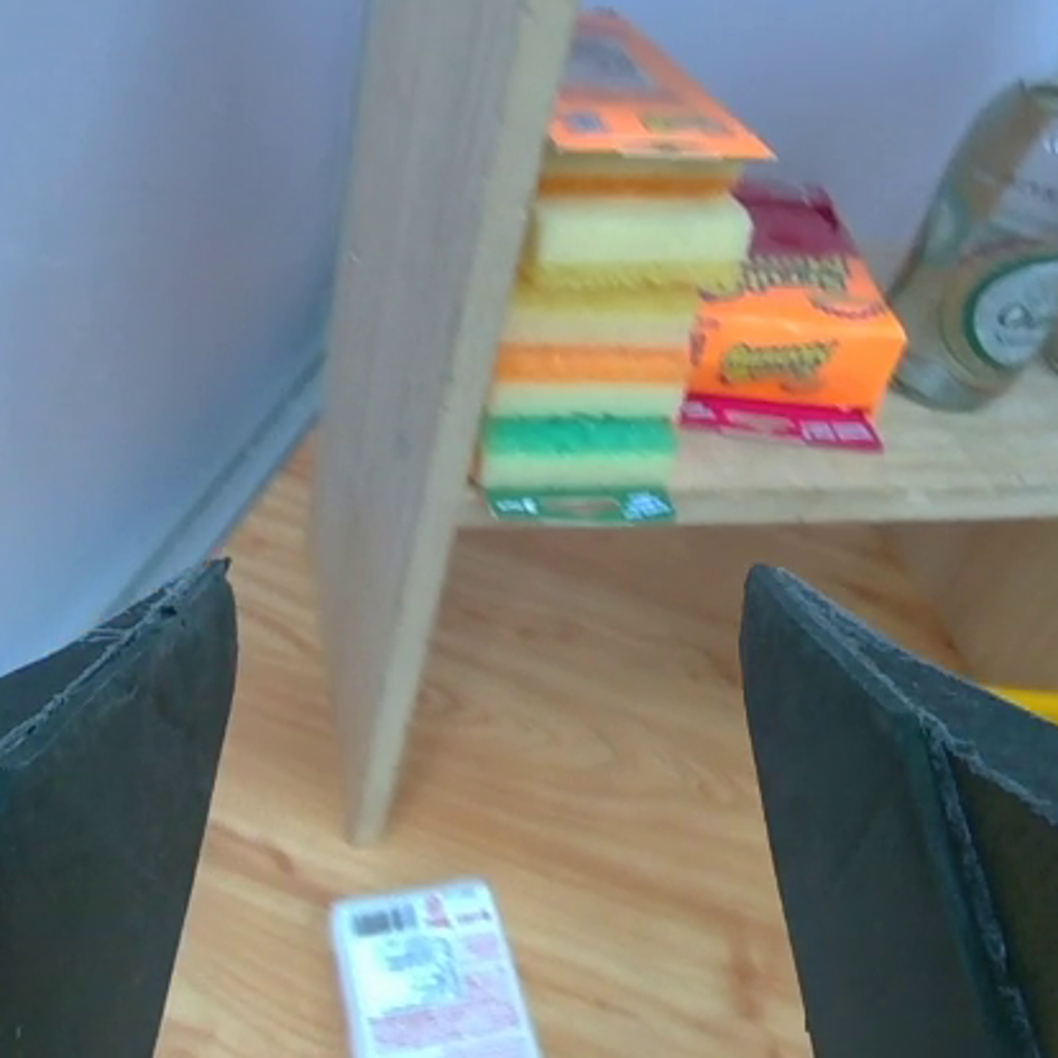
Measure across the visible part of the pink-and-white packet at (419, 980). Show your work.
True size ≈ 6.9 cm
Edge pixels: (341, 994), (515, 965)
Size in pixels = sqrt((515 - 341)^2 + (994 - 965)^2) = 176 px
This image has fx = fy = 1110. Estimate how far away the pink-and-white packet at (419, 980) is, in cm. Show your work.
Depth = focal length * true size / size in pixels = 1110 * 6.9 / 176 = 43.5 cm
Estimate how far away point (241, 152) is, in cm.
59.4
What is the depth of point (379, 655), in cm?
42.8
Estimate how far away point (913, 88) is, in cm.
68.0
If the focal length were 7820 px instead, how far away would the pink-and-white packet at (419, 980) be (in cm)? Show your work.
Depth = focal length * true size / size in pixels = 7820 * 6.9 / 176 = 306.6 cm
